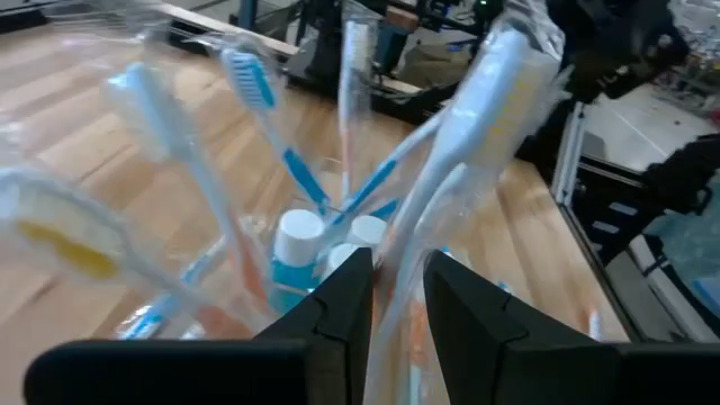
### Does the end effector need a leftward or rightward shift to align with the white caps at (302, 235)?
left

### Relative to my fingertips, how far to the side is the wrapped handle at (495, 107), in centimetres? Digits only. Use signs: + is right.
3.0

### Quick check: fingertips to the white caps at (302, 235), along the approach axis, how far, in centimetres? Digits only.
7.1

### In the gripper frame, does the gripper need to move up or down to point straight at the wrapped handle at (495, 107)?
up

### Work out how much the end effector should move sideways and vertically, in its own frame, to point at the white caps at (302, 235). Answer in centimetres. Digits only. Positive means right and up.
[-4.1, -2.2]

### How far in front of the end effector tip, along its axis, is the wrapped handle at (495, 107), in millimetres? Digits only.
16

